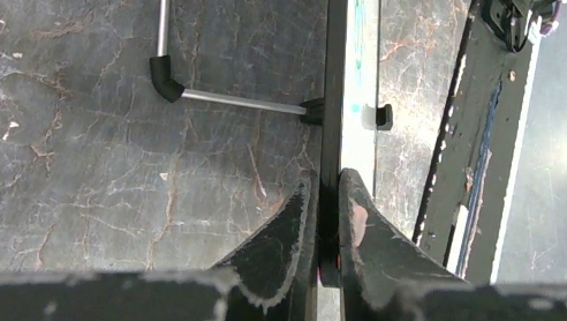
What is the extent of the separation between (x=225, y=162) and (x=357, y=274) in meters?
0.226

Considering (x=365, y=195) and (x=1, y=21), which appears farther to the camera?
(x=1, y=21)

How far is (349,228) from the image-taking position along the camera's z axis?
99 millimetres

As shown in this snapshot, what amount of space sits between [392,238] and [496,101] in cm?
43.9

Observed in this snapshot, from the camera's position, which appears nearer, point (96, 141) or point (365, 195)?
point (365, 195)

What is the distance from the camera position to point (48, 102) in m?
0.242

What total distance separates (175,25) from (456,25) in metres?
0.282

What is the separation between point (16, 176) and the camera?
23.5 cm

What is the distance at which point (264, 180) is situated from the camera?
314mm

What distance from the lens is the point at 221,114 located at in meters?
0.296

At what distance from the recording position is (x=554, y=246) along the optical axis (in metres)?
0.551

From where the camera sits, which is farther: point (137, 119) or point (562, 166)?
point (562, 166)

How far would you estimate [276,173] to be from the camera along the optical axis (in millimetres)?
319

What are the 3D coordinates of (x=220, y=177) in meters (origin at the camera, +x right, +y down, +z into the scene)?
(-0.035, 0.009, 0.295)

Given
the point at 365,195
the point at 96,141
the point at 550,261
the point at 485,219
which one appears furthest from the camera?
the point at 550,261

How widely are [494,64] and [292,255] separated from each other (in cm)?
46.1

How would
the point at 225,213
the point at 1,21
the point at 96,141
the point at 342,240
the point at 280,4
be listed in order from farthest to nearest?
the point at 280,4, the point at 225,213, the point at 96,141, the point at 1,21, the point at 342,240

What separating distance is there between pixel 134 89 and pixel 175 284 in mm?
242

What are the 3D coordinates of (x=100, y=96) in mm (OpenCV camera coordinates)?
(-90, -32, 256)

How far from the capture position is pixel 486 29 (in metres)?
0.474

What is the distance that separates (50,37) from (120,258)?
112 millimetres

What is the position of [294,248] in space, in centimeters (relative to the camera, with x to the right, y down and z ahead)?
(0.2, 1.6, 9.1)

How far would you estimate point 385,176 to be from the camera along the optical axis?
38.2 cm
